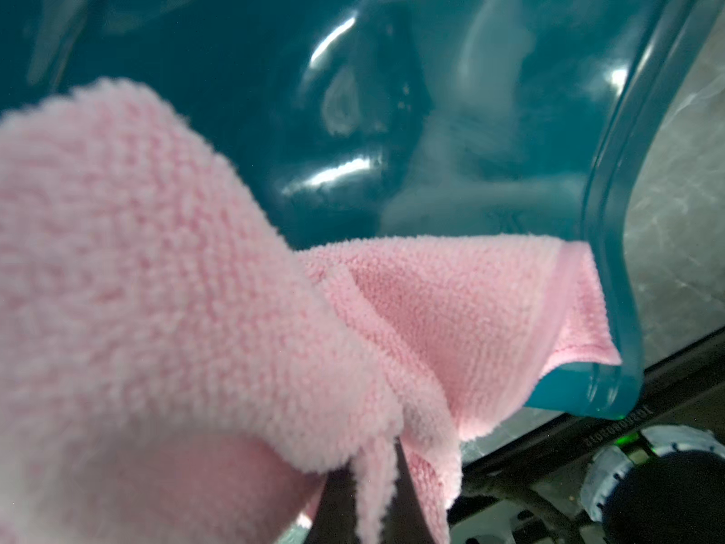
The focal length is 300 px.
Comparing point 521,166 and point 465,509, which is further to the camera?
point 465,509

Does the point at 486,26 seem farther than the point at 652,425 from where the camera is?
No

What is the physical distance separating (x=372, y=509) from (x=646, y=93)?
0.162 m

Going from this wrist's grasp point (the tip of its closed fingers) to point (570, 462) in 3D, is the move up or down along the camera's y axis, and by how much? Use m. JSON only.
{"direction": "down", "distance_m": 0.038}

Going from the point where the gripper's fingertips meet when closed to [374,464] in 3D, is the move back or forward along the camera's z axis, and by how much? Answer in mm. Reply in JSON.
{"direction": "back", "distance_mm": 28}

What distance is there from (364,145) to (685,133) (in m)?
0.128

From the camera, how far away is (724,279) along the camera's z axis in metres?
0.132

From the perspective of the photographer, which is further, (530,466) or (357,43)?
(530,466)

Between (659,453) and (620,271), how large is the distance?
81 mm

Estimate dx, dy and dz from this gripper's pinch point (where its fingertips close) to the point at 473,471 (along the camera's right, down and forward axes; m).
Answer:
(0.052, 0.048, 0.066)

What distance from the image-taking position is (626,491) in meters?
0.135

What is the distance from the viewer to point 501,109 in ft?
0.382

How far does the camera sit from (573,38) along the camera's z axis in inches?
4.33

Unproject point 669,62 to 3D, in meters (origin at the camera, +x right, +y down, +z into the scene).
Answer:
(0.116, -0.074, 0.112)

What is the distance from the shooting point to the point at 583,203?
126mm

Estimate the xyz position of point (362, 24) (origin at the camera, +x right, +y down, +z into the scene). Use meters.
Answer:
(0.000, -0.083, 0.109)

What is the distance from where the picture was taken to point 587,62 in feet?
0.368

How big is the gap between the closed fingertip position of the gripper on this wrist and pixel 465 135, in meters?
0.109

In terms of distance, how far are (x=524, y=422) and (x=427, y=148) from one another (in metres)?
0.134

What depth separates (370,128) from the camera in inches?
4.73

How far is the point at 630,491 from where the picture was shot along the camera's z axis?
135mm

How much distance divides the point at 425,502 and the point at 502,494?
0.106m

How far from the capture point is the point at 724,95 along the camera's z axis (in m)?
0.114

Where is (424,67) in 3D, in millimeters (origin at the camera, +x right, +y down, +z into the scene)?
(23, -71, 113)

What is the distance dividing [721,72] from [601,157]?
0.049 m
